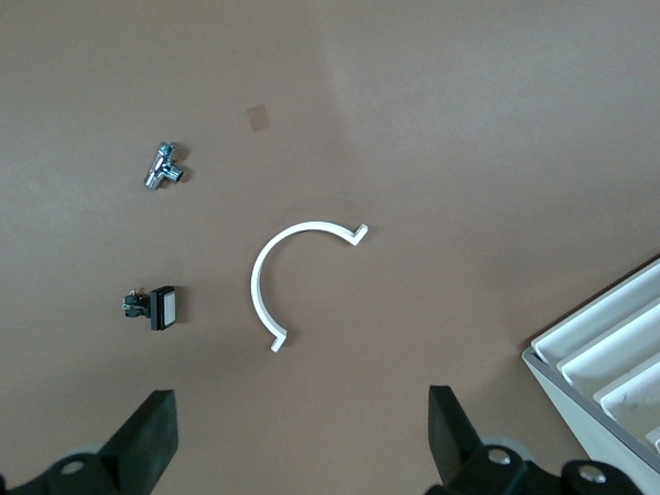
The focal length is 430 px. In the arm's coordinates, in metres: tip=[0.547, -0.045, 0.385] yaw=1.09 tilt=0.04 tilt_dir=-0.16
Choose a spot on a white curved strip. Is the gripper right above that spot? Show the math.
White curved strip: pixel (354, 238)
Where the gripper would land: (319, 245)
Offset right in the image ≈ 0.043 m
Offset up in the image ≈ 0.011 m
Image right, in the arm's axes = (cos(yaw), sin(yaw)) = (cos(1.09), sin(1.09)) = (0.462, 0.887)
Image up, in the arm's axes = (-sin(yaw), cos(yaw)) = (-0.887, 0.462)
Move = offset right × image right + offset up × image up = 0.043 × (0.462, 0.887) + 0.011 × (-0.887, 0.462) = (0.010, 0.043) m
Target = tip + move = (0.547, -0.045) + (0.010, 0.043) = (0.557, -0.002) m
Distance to move = √(0.010² + 0.043²) = 0.044 m
Lined up (within 0.02 m)? 0.044 ≥ 0.02, so no
